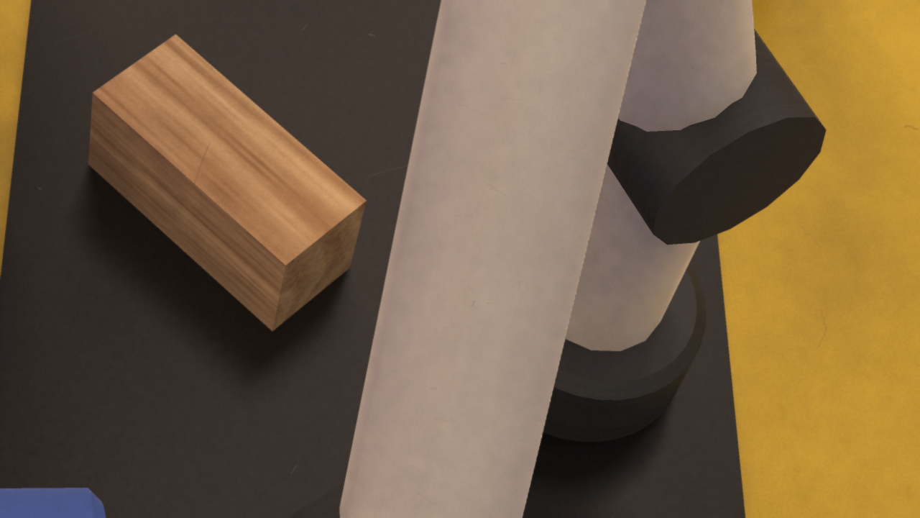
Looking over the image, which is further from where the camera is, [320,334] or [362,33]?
[362,33]

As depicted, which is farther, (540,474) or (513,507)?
(540,474)

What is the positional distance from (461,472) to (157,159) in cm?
23.9

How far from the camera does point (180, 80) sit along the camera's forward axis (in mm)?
685

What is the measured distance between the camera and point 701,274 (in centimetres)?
72.8

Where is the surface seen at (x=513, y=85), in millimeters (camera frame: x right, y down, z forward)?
(11, -34, 431)

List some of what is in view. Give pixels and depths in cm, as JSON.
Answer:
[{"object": "block", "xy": [223, 180], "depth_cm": 66.7}]

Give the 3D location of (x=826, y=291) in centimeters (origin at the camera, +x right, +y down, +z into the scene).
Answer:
(12.3, 1.1, 73.5)

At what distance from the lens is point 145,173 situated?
26.92 inches

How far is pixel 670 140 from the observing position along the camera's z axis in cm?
56.2

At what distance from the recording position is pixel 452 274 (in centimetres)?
44.9

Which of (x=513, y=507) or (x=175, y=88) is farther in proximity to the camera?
(x=175, y=88)

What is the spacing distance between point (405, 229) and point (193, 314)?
241mm

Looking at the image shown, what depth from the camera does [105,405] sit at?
663 millimetres

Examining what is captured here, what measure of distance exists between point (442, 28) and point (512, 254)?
0.05 m

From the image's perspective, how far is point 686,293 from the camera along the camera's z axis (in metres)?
0.68

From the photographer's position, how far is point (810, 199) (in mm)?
755

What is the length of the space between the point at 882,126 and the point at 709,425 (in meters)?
0.15
